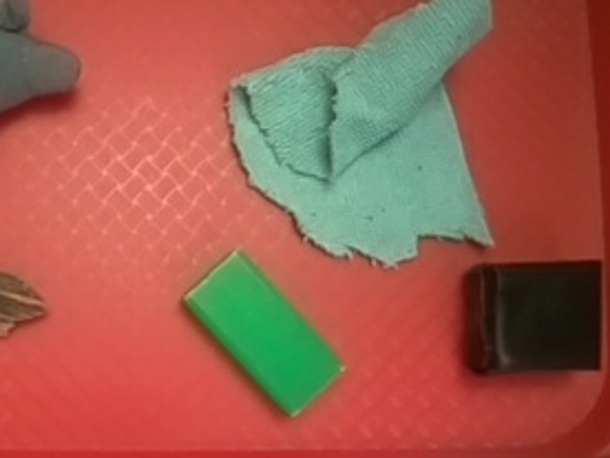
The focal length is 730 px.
> Guess how far the spot at (485, 401) is from the lens. I need it in metres.
0.29 meters.
> Guess how far the spot at (299, 428) is from the lens. I need it in metres.
0.27 meters.
> Is the spot at (146, 399) further back in the scene than the spot at (560, 195)? (yes/no)
No.
> I'm checking: the spot at (16, 175) further than 0.52 meters from the camera? (yes/no)
No.
> The spot at (310, 361) is how far from the camera in metres?
0.27 meters.
> How much distance separates the camera from the spot at (584, 295) in metres?
0.29 meters.
> Estimate the real-world distance between the spot at (146, 399) and the spot at (299, 428). I need it in metres.
0.06 meters.
